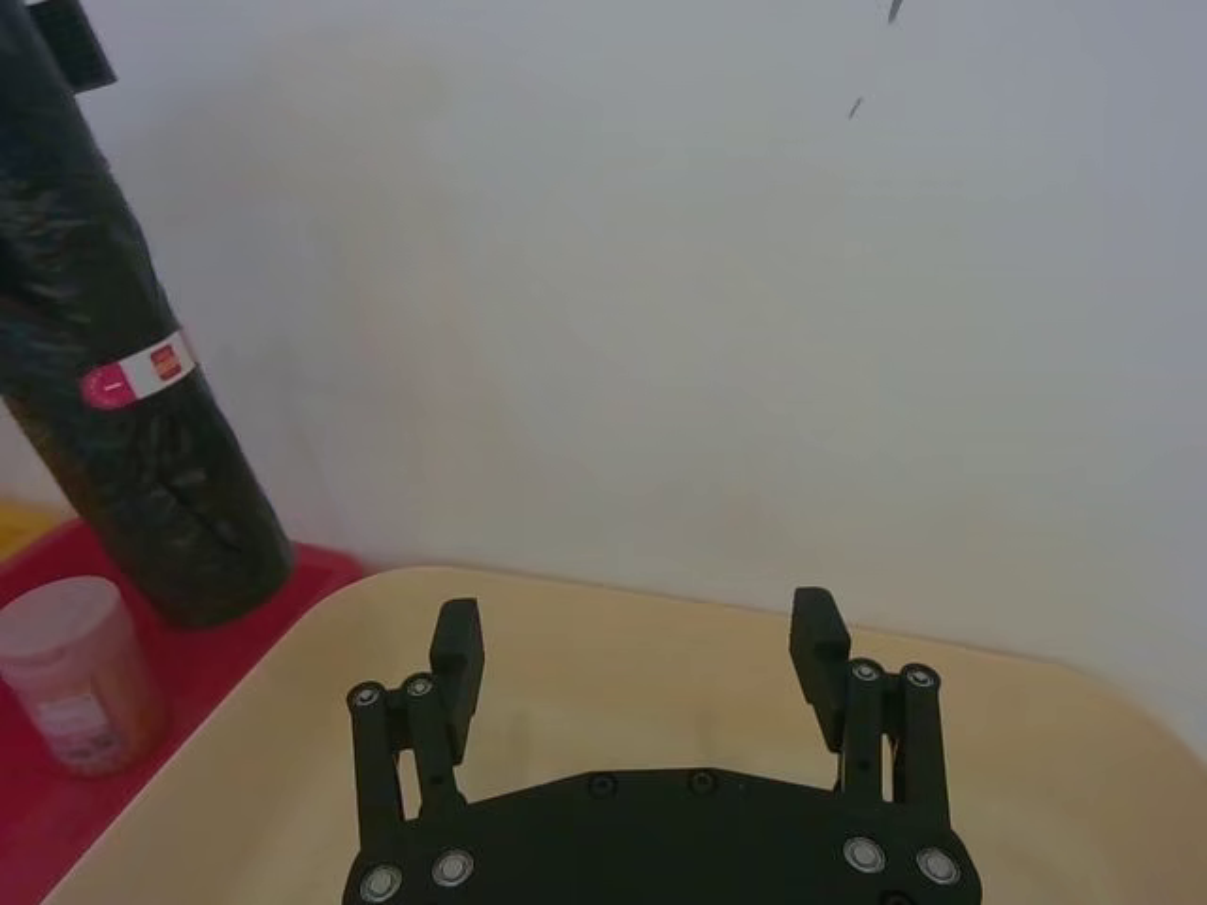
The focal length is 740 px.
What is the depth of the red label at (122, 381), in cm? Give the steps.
Actual span ≈ 2.4 cm
Opposite edges: (85, 399), (189, 352)
Apparent span = √((189 − 85)² + (399 − 352)²) = 114 px
Distance = focal length × actual span ÷ apparent span = 740 × 2.4 ÷ 114 = 15.6 cm
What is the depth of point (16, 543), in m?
0.38
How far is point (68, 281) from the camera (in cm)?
15.3
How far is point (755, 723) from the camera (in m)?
0.34
